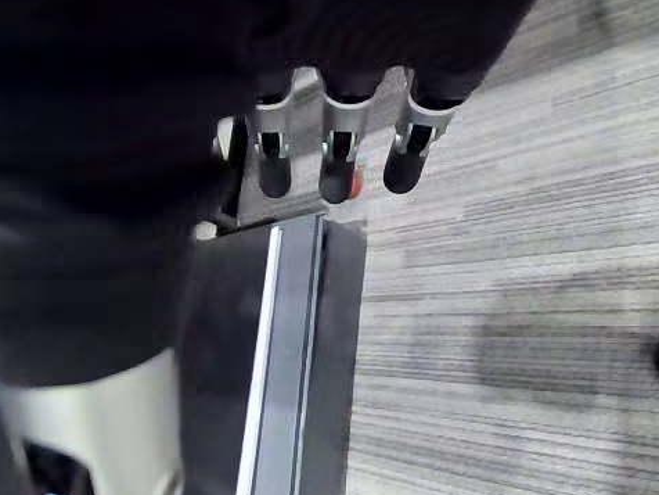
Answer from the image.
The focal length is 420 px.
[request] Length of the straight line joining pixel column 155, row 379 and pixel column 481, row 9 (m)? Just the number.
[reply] 0.076
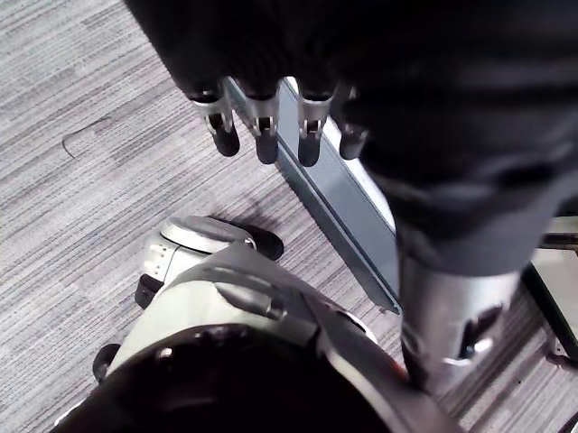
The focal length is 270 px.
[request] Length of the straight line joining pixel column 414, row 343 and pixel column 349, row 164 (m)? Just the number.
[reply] 0.426
